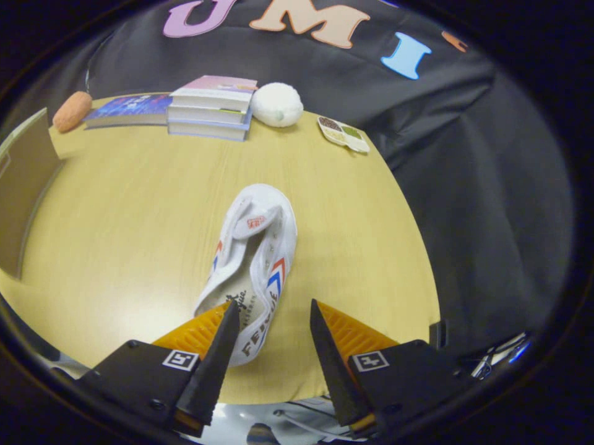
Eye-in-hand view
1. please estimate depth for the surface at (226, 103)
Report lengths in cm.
30.6
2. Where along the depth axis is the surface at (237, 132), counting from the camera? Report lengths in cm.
35.2
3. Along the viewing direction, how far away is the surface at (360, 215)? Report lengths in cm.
38.2
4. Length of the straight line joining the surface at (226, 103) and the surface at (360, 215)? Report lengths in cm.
35.9
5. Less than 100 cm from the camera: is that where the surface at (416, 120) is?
Yes
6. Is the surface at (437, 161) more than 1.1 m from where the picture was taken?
No
